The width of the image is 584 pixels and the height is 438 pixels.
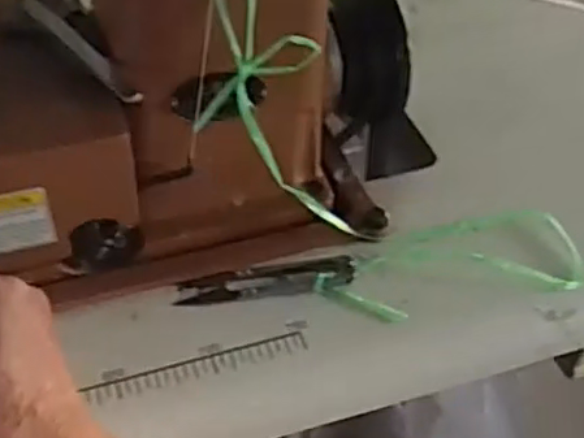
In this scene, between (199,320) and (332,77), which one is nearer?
(199,320)

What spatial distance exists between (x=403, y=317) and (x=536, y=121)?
22.6cm

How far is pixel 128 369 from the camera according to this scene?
41.2 cm

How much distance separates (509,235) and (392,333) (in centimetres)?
10.3

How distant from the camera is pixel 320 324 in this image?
43.6 cm

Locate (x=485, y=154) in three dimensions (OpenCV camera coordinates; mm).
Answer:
(133, -44, 562)

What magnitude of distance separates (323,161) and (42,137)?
179mm

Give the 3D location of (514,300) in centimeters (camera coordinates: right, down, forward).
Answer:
(12.6, 4.7, 45.8)

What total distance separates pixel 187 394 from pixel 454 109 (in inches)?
12.40

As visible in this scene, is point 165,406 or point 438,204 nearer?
point 165,406

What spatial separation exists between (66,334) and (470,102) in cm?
35.0

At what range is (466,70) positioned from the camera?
0.642 m

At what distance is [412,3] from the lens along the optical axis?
2.248 ft

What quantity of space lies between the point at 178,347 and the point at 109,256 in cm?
7.0

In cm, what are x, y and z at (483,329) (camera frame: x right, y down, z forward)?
(10.7, 6.2, 45.1)

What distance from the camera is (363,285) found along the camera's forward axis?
455 millimetres

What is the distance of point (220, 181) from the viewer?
48.1cm

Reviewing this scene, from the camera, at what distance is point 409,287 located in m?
0.455

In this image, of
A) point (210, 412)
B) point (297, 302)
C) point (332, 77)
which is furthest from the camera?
point (332, 77)

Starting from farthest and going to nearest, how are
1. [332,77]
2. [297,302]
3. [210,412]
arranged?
[332,77]
[297,302]
[210,412]

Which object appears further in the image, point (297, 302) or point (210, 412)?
point (297, 302)

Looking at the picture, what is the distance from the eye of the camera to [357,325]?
43.9cm

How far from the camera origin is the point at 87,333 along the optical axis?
0.425 metres
